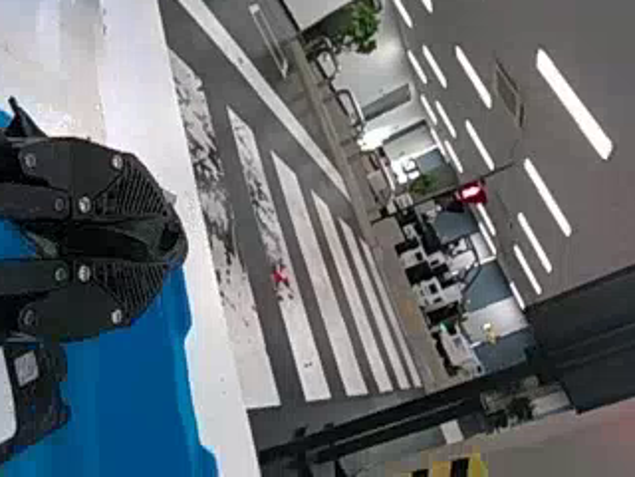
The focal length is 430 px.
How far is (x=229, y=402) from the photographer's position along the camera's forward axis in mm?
439

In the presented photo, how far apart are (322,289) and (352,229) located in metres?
2.664

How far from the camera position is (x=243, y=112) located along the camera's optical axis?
3.650 m

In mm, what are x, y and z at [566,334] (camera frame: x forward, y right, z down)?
(1317, 750, 291)

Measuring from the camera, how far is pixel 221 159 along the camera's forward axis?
2744mm

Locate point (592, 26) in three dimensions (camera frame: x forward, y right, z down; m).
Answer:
(3.339, 2.106, -1.625)

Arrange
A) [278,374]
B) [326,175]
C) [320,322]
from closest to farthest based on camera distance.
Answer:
[278,374] < [320,322] < [326,175]

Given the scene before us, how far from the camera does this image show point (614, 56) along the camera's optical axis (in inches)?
127.55

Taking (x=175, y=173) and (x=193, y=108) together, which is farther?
(x=193, y=108)

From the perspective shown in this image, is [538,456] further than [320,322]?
No

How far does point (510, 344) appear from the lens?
10.444 meters

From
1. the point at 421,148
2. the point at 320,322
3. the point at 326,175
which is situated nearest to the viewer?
the point at 320,322

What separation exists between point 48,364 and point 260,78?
501.5 cm

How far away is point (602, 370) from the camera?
4.181 feet

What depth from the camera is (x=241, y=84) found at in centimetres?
399.3

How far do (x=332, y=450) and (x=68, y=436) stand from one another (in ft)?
6.965

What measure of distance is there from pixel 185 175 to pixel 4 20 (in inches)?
9.78

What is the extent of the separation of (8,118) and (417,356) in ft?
22.477

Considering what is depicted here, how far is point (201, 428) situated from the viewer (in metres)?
0.382

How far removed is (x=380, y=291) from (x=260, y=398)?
4.252 meters

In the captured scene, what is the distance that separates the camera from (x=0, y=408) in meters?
0.204

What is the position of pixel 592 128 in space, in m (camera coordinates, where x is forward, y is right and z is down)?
(3.950, 2.487, -1.000)
